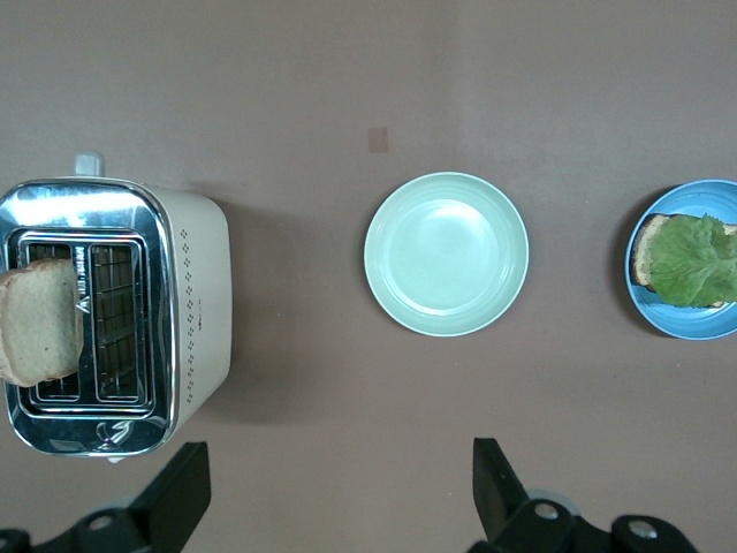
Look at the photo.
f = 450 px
| the plate at <446, 252> physical width | 7.9 inches. |
| more distant of the plate at <446, 252> / the toaster at <146, 248> | The plate. |
| the tan bread slice at <42, 339> distance from viewpoint | 14.6 inches. |
